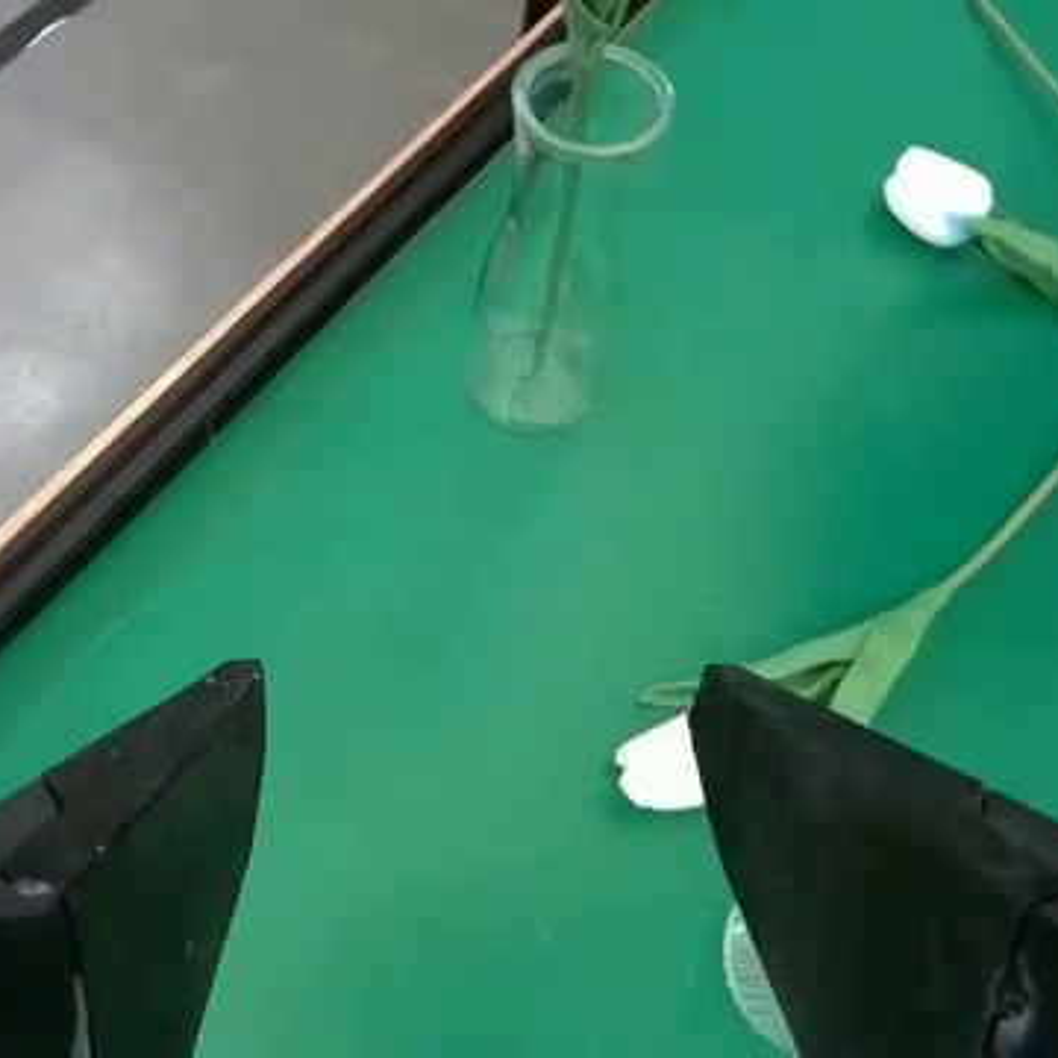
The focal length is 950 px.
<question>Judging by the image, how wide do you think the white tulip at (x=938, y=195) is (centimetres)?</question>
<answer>Something like 4cm.</answer>
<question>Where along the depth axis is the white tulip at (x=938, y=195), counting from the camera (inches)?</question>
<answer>The depth is 17in.</answer>
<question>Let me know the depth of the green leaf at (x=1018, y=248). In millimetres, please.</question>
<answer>It's roughly 414mm from the lens.</answer>
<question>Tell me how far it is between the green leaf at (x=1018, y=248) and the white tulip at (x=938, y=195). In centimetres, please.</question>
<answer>They're about 4cm apart.</answer>
